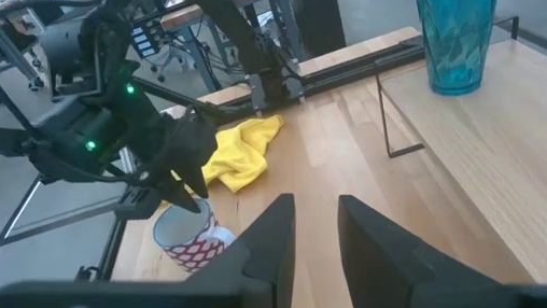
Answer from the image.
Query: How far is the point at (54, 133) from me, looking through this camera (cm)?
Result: about 33.5 centimetres
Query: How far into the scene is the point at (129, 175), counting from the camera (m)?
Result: about 0.390 metres
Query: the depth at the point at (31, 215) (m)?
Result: about 2.304 metres
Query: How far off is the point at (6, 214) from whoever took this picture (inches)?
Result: about 94.3 inches
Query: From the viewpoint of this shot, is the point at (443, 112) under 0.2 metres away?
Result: no
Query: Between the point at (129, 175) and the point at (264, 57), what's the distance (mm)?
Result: about 452 millimetres
